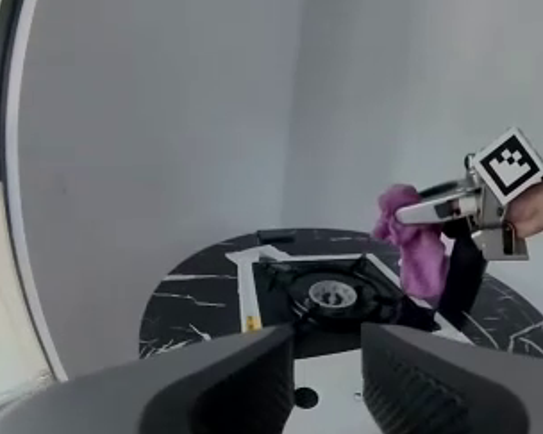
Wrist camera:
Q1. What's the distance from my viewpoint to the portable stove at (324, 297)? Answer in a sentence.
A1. The z-distance from the camera to the portable stove at (324, 297) is 37 cm.

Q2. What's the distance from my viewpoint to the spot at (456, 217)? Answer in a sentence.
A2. The z-distance from the camera to the spot at (456, 217) is 28 cm.

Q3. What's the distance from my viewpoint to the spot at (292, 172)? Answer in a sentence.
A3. The z-distance from the camera to the spot at (292, 172) is 125 cm.

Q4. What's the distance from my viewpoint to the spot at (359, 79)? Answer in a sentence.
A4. The z-distance from the camera to the spot at (359, 79) is 98 cm.

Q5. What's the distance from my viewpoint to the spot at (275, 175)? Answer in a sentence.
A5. The z-distance from the camera to the spot at (275, 175) is 126 cm.

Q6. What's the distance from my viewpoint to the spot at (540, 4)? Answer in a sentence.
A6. The z-distance from the camera to the spot at (540, 4) is 49 cm.

